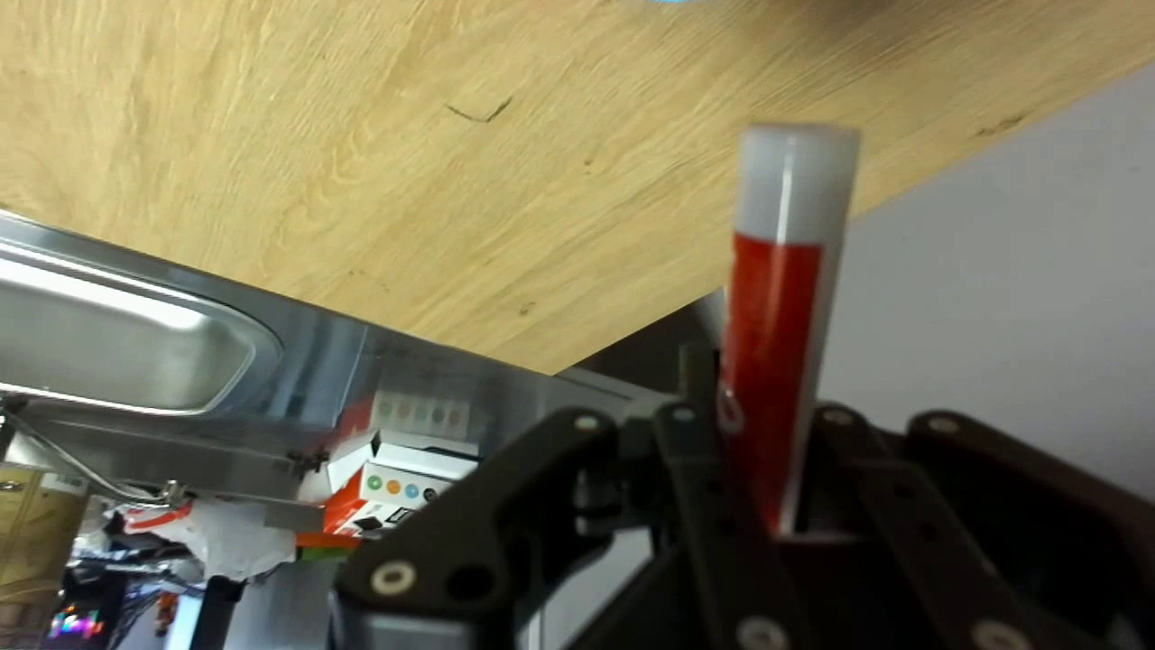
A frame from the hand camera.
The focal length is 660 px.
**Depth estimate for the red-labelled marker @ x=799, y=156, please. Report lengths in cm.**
10.5 centimeters

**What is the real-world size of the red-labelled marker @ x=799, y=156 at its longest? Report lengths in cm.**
5.7 centimeters

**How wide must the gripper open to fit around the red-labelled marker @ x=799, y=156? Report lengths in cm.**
1.7 centimeters

